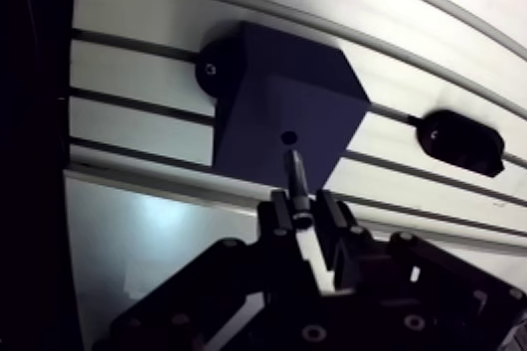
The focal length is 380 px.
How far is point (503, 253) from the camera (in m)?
0.416
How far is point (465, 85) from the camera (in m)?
0.272
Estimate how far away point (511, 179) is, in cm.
33.9
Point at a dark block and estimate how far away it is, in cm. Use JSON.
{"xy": [292, 91], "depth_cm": 20.0}
